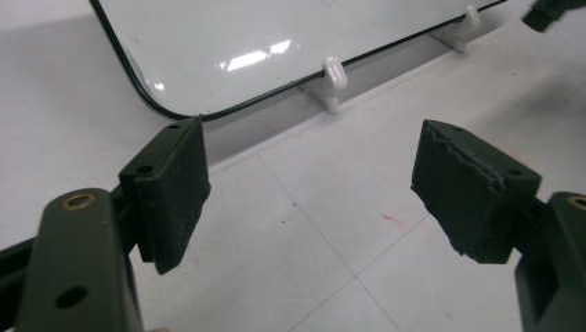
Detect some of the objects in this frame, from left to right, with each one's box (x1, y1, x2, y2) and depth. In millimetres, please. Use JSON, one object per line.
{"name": "white plastic holder", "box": [301, 58, 348, 113], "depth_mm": 211}
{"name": "white plastic holder", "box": [430, 6, 481, 53], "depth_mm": 291}

